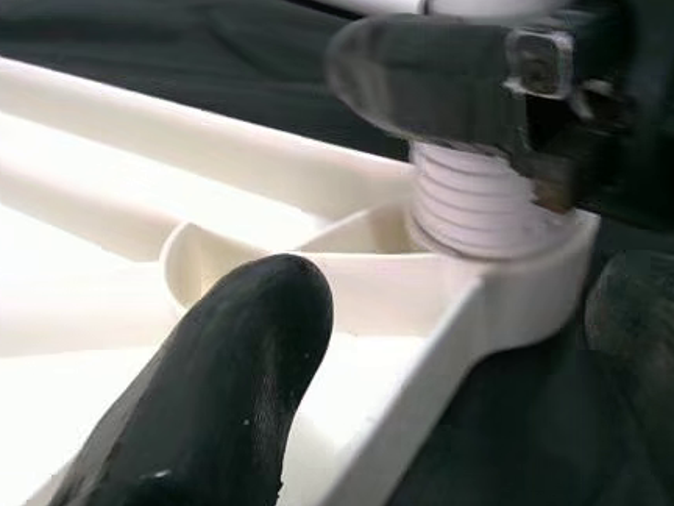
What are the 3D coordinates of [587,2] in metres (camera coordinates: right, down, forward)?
(0.045, -0.045, 0.110)

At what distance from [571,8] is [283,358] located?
0.080 m

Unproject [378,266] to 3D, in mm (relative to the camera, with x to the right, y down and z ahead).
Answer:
(11, 3, 164)

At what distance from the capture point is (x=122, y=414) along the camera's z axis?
0.216 feet

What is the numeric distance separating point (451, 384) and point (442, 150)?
58 millimetres

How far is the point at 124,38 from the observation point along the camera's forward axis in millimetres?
368

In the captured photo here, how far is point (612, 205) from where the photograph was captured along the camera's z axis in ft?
0.383

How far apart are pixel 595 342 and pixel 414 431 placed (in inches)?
2.44

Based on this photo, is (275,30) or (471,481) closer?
(471,481)

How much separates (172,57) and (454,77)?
258 millimetres

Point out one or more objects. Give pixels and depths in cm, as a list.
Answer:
- corner socket [503, 260]: 16.0 cm

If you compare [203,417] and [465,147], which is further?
[465,147]

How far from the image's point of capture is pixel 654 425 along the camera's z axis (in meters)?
0.076

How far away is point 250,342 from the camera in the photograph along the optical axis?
75mm

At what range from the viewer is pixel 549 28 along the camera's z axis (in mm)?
102

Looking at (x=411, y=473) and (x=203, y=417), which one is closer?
(x=203, y=417)

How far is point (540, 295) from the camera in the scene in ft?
0.542

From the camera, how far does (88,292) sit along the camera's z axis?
18.2 centimetres
